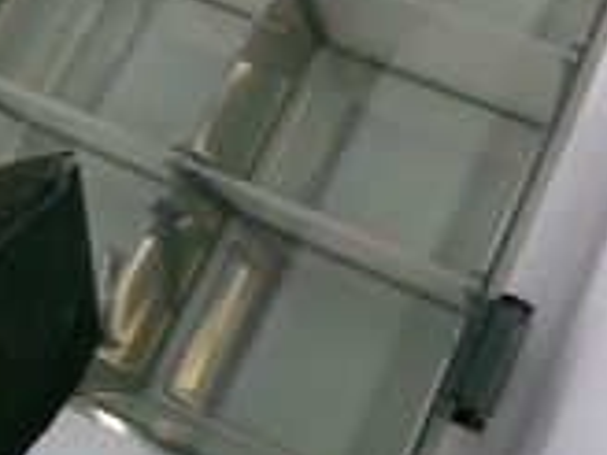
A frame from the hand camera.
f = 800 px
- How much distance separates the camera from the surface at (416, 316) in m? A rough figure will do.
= 0.18
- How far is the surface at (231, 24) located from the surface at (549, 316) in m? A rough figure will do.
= 0.11
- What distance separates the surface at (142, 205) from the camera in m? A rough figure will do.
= 0.20
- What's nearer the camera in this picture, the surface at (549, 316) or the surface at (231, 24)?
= surface at (549, 316)
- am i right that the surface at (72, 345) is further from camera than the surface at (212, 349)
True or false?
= False.
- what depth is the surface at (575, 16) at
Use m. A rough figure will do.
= 0.19
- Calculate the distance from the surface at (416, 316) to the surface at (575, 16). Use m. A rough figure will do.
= 0.08
